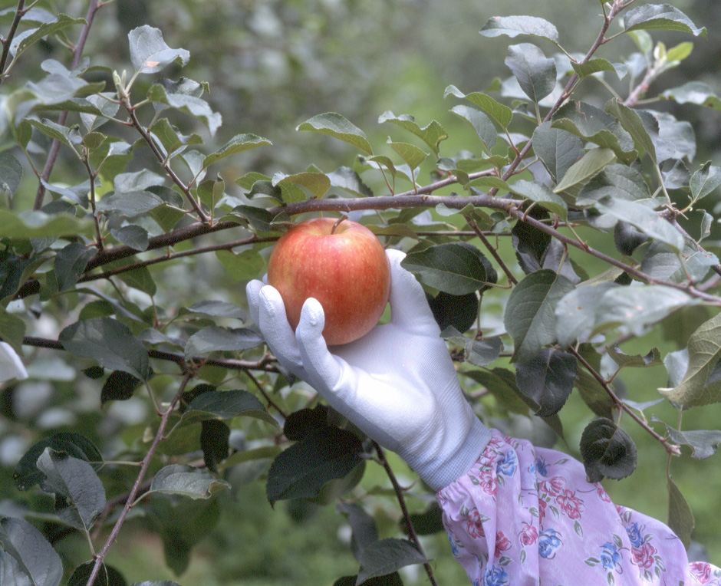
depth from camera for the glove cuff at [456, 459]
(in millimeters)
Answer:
The camera is 665 millimeters from the glove cuff at [456, 459].
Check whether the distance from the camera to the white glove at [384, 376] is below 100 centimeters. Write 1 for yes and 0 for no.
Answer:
1
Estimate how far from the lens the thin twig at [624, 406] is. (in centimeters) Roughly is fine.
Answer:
That's 67 centimeters.
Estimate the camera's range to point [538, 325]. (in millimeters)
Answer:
Roughly 590 millimeters from the viewpoint.
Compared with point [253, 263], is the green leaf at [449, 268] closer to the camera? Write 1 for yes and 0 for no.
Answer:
1
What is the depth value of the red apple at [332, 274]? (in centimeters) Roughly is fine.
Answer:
Maybe 65 centimeters.
